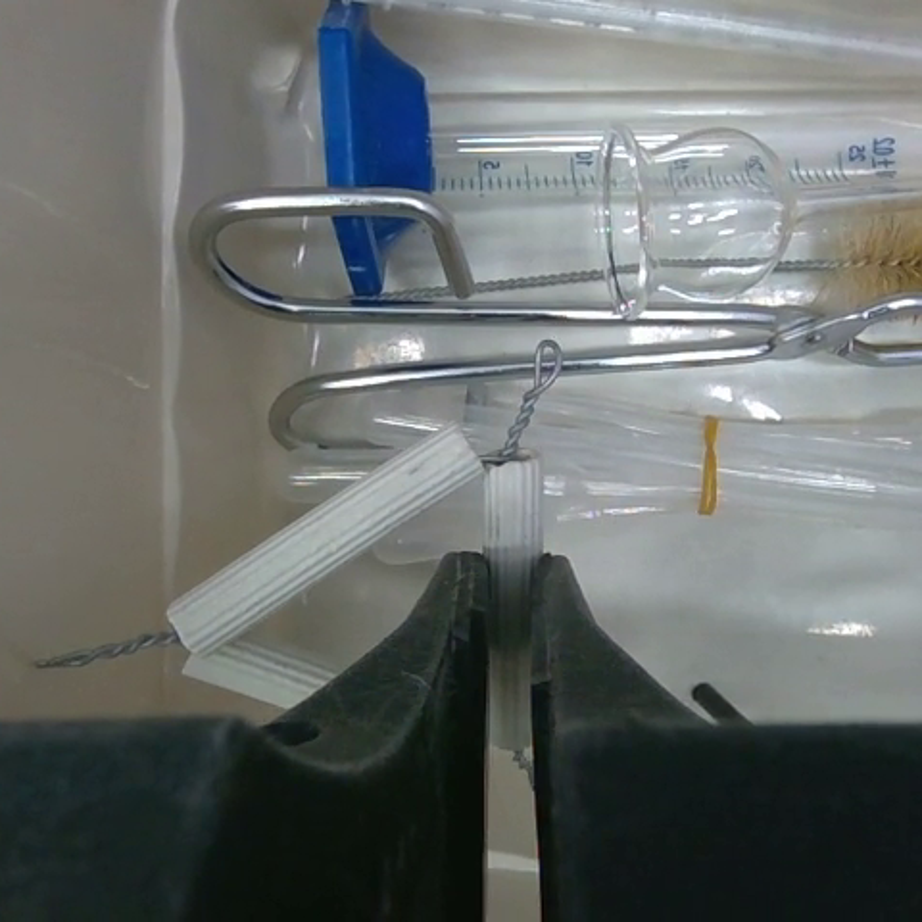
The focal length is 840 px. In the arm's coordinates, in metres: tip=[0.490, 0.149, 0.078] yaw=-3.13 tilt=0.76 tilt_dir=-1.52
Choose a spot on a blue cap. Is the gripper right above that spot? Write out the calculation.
Blue cap: at (373, 87)
Spot straight below the gripper: (533, 519)
Error right in the picture ≈ -0.025 m
Error up in the picture ≈ 0.087 m
Picture right, in the arm's axes = (cos(yaw), sin(yaw)) = (cos(-3.13), sin(-3.13)) = (-1.000, -0.012)
Picture up, in the arm's axes = (-sin(yaw), cos(yaw)) = (0.012, -1.000)
Move = error right * picture right + error up * picture up = -0.025 * (-1.000, -0.012) + 0.087 * (0.012, -1.000) = (0.026, -0.087) m
New position = tip + move = (0.490, 0.149) + (0.026, -0.087) = (0.516, 0.062) m
Distance to move = sqrt(0.026^2 + (-0.087)^2) = 0.091 m
Lined up (within 0.02 m)? 0.091 >= 0.02, so no
